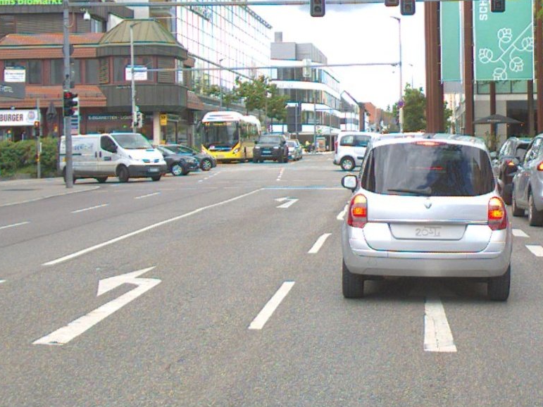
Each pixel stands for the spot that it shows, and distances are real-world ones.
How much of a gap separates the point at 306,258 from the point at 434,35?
5493cm

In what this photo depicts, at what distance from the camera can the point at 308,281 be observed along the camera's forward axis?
12267 mm

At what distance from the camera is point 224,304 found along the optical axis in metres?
10.8

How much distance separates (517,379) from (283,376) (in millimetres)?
1538

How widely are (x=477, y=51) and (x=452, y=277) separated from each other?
5805 cm

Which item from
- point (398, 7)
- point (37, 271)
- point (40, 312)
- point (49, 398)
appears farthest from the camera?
point (398, 7)

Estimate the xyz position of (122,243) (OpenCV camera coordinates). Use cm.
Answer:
(-210, 53, 1670)

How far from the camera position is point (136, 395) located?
23.3 feet

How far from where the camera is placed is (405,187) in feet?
35.2

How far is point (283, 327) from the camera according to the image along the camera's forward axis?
30.5 ft

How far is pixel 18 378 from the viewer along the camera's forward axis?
7.50 m

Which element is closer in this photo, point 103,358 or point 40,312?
point 103,358

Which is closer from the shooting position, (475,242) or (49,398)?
(49,398)

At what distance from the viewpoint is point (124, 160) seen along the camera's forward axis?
154 feet

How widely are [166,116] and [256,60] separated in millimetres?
11158

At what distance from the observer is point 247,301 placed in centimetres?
1087

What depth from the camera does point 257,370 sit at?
7.60 m

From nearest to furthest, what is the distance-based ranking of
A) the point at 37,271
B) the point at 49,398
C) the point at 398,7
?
1. the point at 49,398
2. the point at 37,271
3. the point at 398,7

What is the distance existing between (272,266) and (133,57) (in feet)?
189

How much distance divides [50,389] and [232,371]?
1.14m

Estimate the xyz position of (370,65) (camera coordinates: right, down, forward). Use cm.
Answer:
(598, -800, 6873)

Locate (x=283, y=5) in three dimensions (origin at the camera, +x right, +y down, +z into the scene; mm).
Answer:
(401, -6444, 38827)

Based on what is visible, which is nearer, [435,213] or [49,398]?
[49,398]
